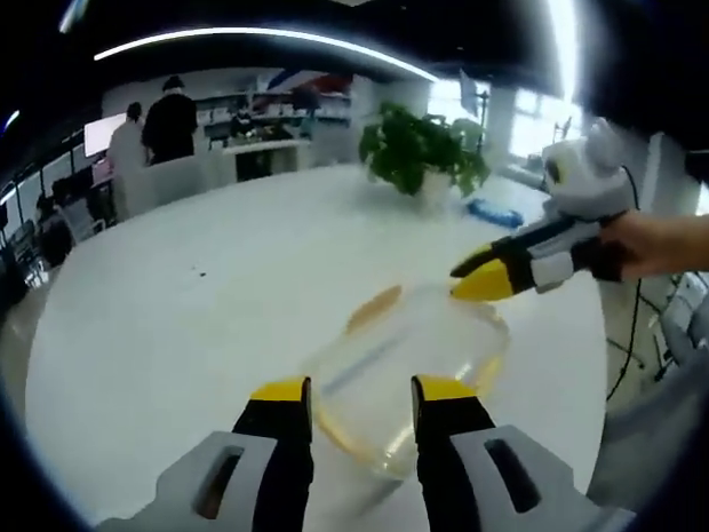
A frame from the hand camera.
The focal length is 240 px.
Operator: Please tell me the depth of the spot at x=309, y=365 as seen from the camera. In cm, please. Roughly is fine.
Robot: The spot at x=309, y=365 sits about 23cm away.
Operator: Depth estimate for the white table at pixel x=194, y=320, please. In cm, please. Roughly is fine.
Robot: The depth is 27cm.
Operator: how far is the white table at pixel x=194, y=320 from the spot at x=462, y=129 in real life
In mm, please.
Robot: approx 744mm
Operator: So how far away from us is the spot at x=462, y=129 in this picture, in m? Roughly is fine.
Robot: Close to 0.55m.
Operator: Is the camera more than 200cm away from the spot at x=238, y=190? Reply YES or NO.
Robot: NO
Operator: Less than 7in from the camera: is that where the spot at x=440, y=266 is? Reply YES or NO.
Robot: NO
